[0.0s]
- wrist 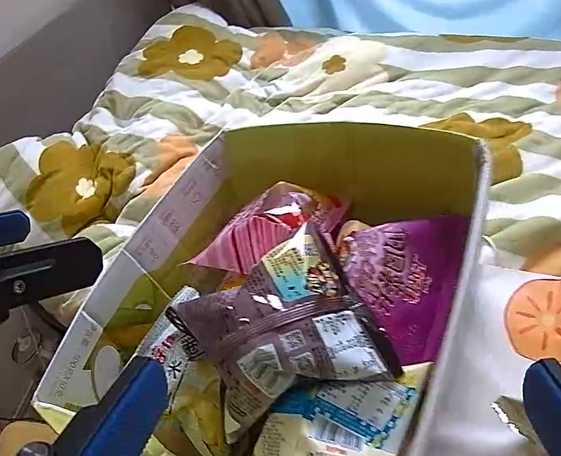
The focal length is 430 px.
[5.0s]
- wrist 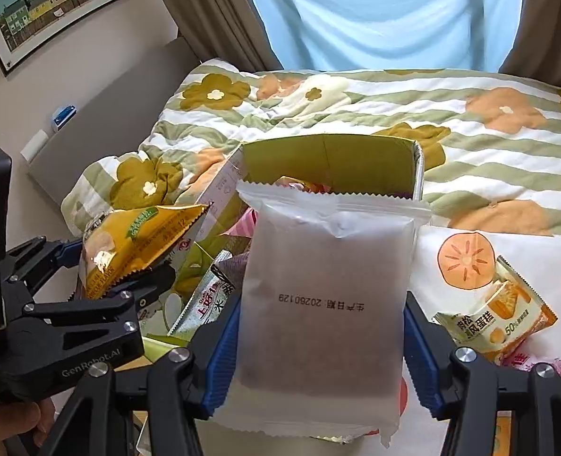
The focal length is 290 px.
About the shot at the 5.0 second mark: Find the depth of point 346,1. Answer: 975 millimetres
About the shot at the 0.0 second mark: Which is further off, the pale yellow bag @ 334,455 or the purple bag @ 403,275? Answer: The purple bag
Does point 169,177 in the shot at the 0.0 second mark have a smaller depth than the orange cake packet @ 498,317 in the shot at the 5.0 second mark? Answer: No
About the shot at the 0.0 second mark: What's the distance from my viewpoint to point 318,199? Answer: 338 millimetres
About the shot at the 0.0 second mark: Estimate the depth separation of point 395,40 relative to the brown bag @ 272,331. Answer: 747 millimetres
